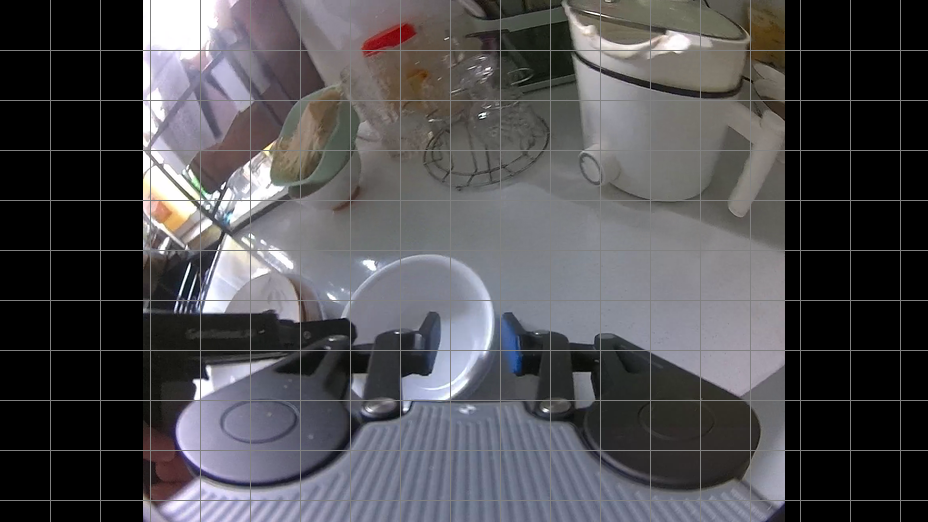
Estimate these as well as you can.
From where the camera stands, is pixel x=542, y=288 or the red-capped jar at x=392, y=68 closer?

Pixel x=542, y=288.

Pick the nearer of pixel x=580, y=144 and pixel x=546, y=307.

Pixel x=546, y=307.

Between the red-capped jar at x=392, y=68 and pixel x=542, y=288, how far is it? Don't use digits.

Thirty-five centimetres.

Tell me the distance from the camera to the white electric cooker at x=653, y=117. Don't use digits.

Eighteen centimetres.

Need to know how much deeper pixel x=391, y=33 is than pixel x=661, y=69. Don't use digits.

Twenty centimetres.

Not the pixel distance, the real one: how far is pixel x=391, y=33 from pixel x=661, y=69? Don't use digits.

Thirty-eight centimetres.

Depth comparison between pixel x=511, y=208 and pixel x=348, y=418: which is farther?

Pixel x=511, y=208.

